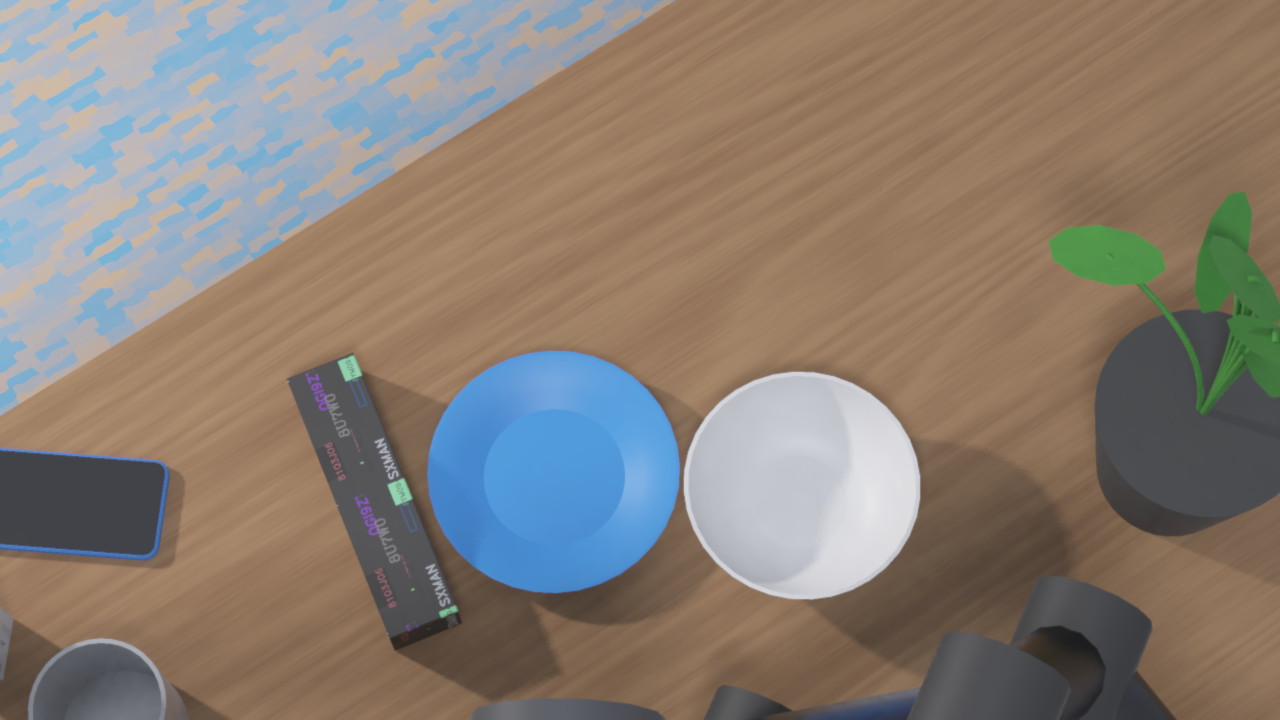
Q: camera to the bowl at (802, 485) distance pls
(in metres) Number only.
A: 1.85
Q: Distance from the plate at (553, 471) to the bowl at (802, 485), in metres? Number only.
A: 0.18
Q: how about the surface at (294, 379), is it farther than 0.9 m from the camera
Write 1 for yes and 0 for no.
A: 1
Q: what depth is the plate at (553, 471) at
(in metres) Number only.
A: 1.85
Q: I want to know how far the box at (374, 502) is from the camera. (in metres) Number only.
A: 1.81
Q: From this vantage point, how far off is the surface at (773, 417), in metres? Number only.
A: 1.85
